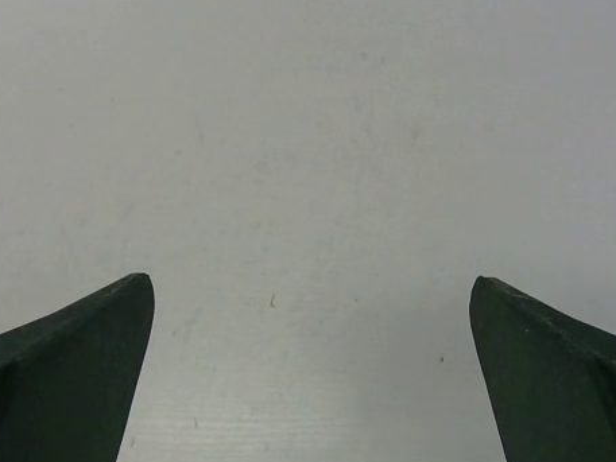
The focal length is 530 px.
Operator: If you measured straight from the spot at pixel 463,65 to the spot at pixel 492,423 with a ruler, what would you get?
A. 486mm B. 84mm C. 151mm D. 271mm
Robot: D
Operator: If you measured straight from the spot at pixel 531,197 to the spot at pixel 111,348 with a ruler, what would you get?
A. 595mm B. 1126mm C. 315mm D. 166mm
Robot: C
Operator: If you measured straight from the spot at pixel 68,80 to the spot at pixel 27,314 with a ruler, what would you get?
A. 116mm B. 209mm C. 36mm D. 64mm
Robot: B
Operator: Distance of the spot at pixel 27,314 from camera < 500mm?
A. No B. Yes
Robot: B
